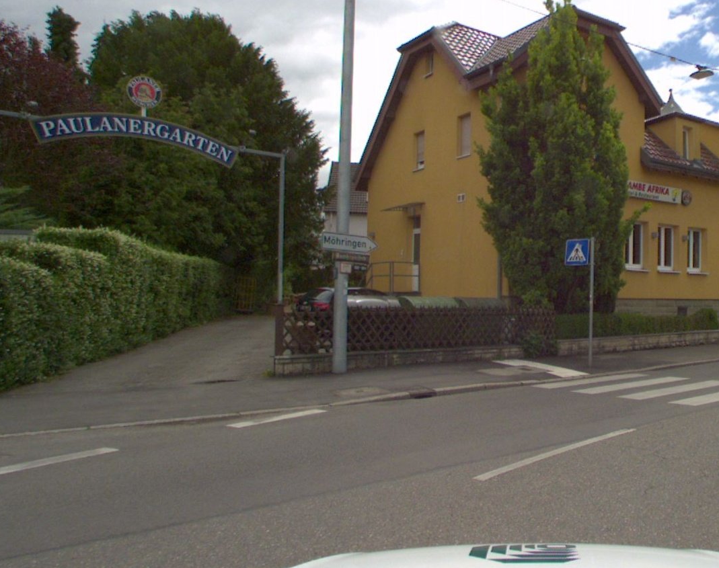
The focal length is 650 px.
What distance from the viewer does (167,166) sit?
23.3 m

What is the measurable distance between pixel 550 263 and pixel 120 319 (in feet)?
32.4

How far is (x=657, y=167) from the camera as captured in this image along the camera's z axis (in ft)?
64.4

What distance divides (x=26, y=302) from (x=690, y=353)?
15.6 meters

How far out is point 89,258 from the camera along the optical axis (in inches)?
546

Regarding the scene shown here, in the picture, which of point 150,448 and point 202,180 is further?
point 202,180

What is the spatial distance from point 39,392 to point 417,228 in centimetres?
1449

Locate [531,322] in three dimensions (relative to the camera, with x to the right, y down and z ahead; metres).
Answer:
(4.35, 0.97, 15.83)

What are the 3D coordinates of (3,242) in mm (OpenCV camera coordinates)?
(-5776, -690, 12882)

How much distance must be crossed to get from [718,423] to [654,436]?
55.4 inches

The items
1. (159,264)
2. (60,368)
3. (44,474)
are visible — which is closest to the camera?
(44,474)

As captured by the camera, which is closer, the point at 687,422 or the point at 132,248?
the point at 687,422

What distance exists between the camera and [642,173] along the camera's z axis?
19.9 meters

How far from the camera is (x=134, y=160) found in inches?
919

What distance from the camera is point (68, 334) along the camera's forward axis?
13.2 meters

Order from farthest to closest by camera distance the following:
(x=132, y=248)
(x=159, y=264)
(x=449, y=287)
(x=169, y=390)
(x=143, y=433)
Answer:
(x=449, y=287) → (x=159, y=264) → (x=132, y=248) → (x=169, y=390) → (x=143, y=433)

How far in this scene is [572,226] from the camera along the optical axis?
1535cm

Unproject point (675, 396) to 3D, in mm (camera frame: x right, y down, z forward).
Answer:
(5349, 1879, 10119)

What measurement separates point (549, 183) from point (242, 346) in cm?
866

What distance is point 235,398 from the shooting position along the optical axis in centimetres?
1074

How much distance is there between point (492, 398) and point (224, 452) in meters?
4.95

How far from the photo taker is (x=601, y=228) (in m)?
15.8

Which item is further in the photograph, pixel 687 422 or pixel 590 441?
pixel 687 422
